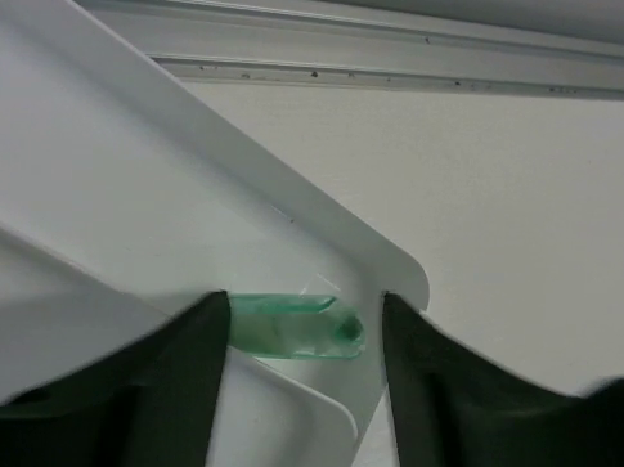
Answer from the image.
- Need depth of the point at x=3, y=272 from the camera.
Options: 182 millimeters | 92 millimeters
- 182 millimeters
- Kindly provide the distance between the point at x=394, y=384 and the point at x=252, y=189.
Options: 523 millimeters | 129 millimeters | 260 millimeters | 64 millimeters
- 129 millimeters
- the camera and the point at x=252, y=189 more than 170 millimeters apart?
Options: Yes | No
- Yes
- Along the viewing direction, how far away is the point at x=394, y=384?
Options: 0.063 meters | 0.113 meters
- 0.113 meters
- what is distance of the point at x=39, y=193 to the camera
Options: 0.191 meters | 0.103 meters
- 0.191 meters
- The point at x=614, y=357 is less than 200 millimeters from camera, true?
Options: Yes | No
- No
